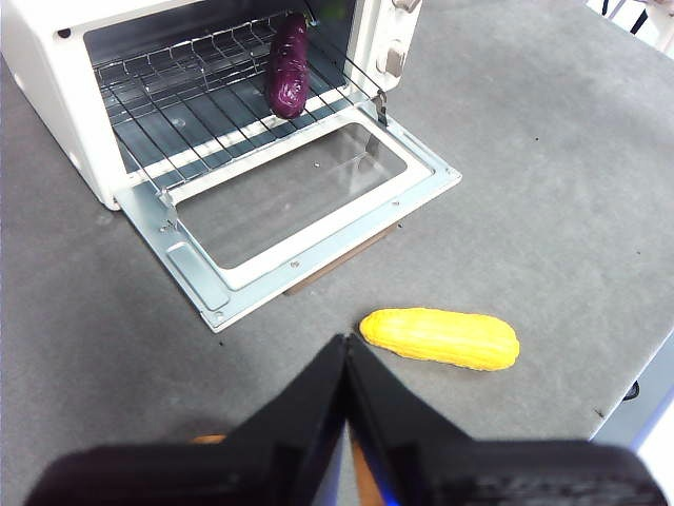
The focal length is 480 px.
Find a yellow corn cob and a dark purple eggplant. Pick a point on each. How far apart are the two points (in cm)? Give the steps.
Yellow corn cob: at (440, 336), depth ≈ 39.2 cm
Dark purple eggplant: at (288, 70), depth ≈ 47.6 cm
Offset in the image plane ≈ 28.4 cm
Depth offset = 47.6 - 39.2 = 8.4 cm
Total distance = sqrt(offset in the image plane^2 + depth offset^2) = sqrt(28.4^2 + 8.4^2) = 29.6 cm
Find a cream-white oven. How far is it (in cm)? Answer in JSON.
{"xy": [42, 62], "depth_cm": 31.8}
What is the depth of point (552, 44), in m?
0.75
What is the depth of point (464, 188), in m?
0.55
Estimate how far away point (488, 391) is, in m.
0.41
